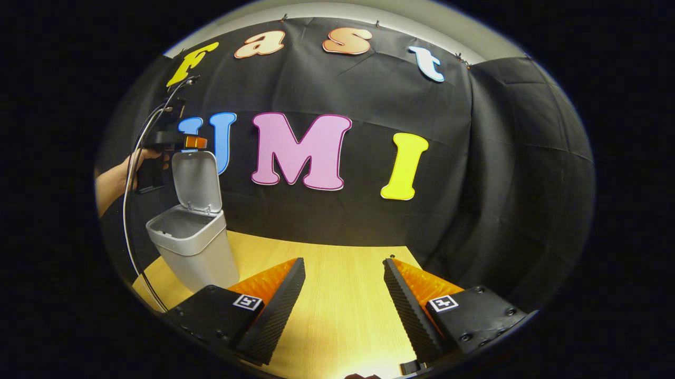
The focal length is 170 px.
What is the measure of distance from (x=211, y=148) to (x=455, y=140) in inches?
38.57

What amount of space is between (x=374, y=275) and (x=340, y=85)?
763mm

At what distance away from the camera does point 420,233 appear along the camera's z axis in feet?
2.330

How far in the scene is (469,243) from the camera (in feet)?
1.872

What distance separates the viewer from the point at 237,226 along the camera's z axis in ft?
2.062

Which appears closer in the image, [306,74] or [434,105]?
[306,74]

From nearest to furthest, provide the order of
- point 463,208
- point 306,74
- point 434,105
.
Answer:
point 306,74 → point 434,105 → point 463,208

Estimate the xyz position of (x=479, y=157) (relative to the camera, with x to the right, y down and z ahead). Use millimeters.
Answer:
(620, -185, 539)

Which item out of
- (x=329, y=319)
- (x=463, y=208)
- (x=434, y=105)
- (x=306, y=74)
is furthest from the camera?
(x=463, y=208)

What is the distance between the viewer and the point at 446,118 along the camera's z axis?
53.7cm

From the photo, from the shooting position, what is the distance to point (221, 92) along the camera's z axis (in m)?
0.399

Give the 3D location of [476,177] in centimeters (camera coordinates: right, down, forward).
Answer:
(60.5, -8.4, 56.0)

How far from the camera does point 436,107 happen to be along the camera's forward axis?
20.50 inches

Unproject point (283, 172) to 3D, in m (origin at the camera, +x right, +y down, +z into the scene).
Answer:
(-0.187, -0.083, 0.534)

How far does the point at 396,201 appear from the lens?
2.062ft

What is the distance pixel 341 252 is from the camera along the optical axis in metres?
0.650

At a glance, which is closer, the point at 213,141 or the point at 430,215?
the point at 213,141

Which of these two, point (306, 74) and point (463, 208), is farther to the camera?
point (463, 208)

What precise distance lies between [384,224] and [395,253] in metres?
0.168

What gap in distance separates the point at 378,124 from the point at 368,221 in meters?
0.413

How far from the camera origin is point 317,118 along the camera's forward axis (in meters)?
0.482

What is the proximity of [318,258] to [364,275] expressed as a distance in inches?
7.32

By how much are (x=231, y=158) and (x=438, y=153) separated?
0.785 meters
